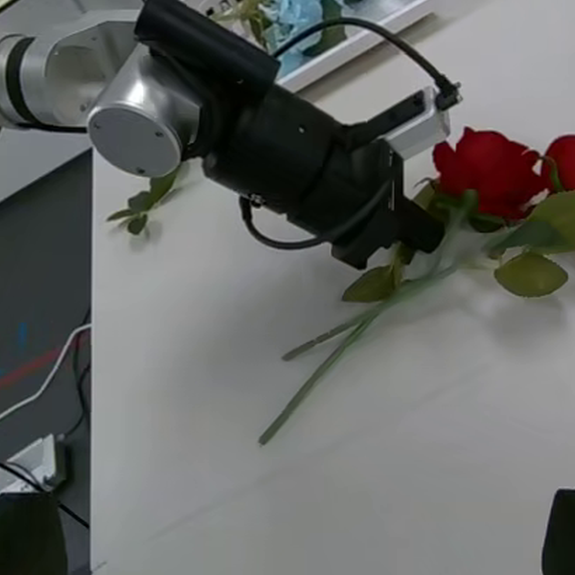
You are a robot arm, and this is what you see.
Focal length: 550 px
The true width of the leaf near (526, 275) is 4 centimeters.
From the viewpoint of this photo, the leaf near (526, 275) is 39 centimeters away.
